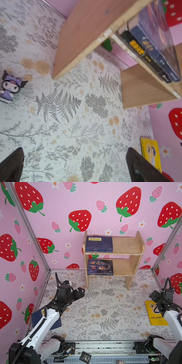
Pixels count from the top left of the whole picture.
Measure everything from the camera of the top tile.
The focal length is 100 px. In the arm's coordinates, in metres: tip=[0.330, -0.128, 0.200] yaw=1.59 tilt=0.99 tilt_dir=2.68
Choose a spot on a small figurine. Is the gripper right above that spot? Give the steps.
Small figurine: at (11, 86)
Spot straight below the gripper: (26, 143)
Offset right in the image ≈ -0.053 m
Offset up in the image ≈ 0.107 m
Image right, in the arm's axes = (cos(yaw), sin(yaw)) = (cos(1.59), sin(1.59)) = (-0.019, 1.000)
Image up, in the arm's axes = (-sin(yaw), cos(yaw)) = (-1.000, -0.019)
Move = offset right × image right + offset up × image up = -0.053 × (-0.019, 1.000) + 0.107 × (-1.000, -0.019) = (-0.106, -0.055) m
Target = tip + move = (0.330, -0.128) + (-0.106, -0.055) = (0.224, -0.183) m
Length of the move = √((-0.106)² + (-0.055)²) = 0.119 m
Lined up (within 0.02 m)? 0.119 ≥ 0.02, so no
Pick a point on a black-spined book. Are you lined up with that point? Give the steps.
Black-spined book: at (151, 64)
Spot straight below the gripper: (26, 143)
Offset right in the image ≈ 0.170 m
Offset up in the image ≈ 0.141 m
Image right, in the arm's axes = (cos(yaw), sin(yaw)) = (cos(1.59), sin(1.59)) = (-0.019, 1.000)
Image up, in the arm's axes = (-sin(yaw), cos(yaw)) = (-1.000, -0.019)
Move = offset right × image right + offset up × image up = 0.170 × (-0.019, 1.000) + 0.141 × (-1.000, -0.019) = (-0.144, 0.167) m
Target = tip + move = (0.330, -0.128) + (-0.144, 0.167) = (0.186, 0.039) m
Length of the move = √((-0.144)² + 0.167²) = 0.221 m
Lined up (within 0.02 m)? 0.221 ≥ 0.02, so no
